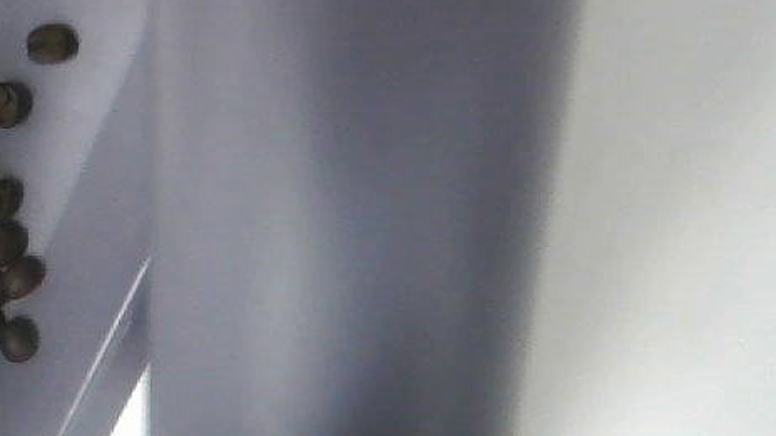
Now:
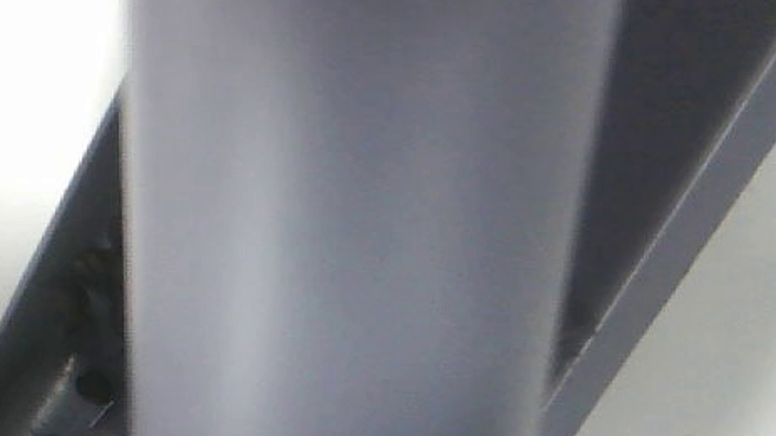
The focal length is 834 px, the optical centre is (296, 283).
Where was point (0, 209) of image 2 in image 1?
out of view
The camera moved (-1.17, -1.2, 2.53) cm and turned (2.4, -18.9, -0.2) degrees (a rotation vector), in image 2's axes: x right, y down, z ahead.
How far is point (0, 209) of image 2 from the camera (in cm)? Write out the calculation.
In image 1: out of view, so can't triangulate
Estimated depth ≈ 21.2 cm
